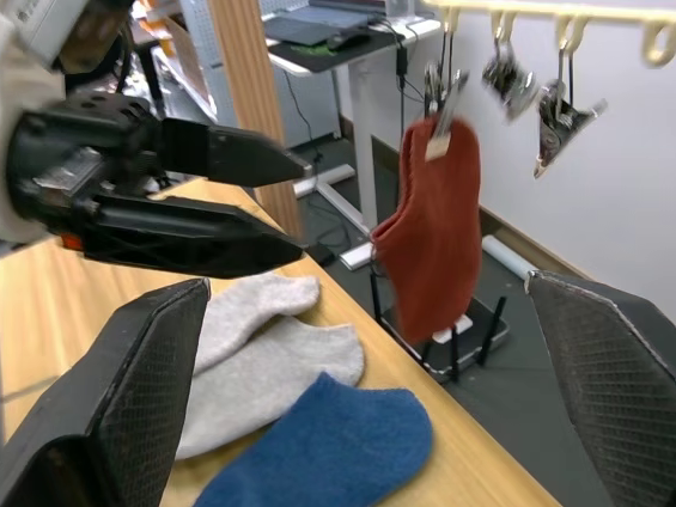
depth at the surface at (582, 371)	86 mm
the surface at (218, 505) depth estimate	291 mm
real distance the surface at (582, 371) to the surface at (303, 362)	297 mm
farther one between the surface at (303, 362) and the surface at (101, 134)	the surface at (303, 362)
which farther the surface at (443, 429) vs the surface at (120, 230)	the surface at (443, 429)
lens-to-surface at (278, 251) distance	155 mm
